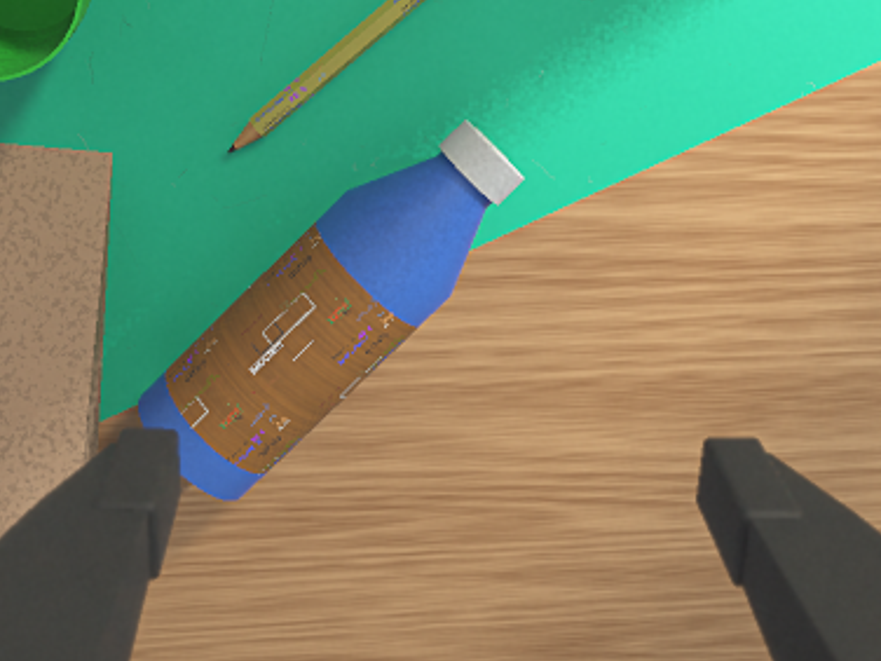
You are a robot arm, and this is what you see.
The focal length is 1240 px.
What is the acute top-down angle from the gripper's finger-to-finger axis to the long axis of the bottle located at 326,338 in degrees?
46
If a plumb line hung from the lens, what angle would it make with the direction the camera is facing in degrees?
24
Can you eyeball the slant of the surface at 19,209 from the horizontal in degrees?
26
